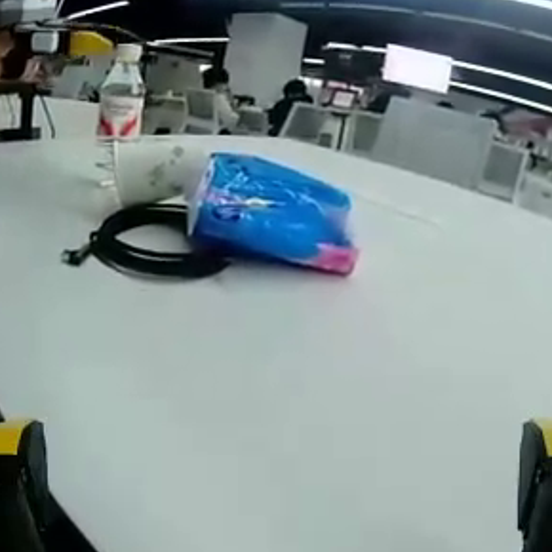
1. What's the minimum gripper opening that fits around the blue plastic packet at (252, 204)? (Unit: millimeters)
about 123 mm
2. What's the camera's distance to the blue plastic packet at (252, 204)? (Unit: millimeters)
about 314 mm
